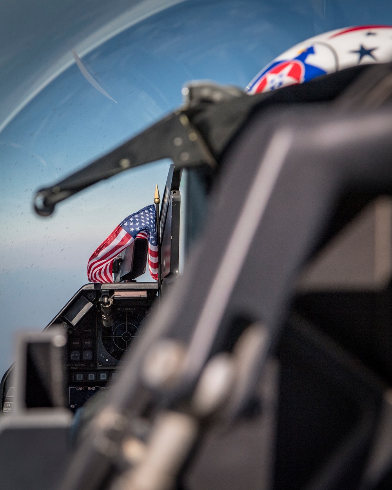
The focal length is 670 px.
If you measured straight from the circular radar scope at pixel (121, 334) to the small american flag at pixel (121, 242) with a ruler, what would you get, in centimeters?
16.1 cm
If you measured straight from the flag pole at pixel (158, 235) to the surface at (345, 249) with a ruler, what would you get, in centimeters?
54.6 cm
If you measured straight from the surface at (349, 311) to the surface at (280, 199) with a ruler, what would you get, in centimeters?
9.2 cm
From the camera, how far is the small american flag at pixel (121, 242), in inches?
40.5 in
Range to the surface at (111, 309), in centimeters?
91.4 cm
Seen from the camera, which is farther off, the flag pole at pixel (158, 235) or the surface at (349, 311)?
The flag pole at pixel (158, 235)
